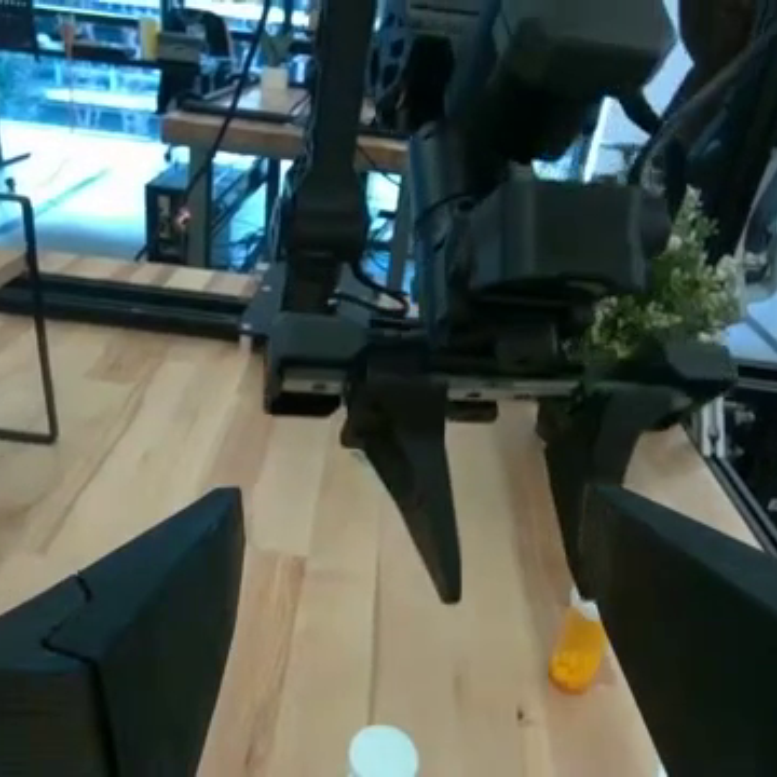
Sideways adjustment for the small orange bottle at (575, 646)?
4.3 in right
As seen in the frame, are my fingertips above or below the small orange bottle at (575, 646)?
Above
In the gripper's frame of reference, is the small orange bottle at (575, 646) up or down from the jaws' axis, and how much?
7.6 in down
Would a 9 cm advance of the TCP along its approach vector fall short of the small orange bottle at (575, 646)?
Yep
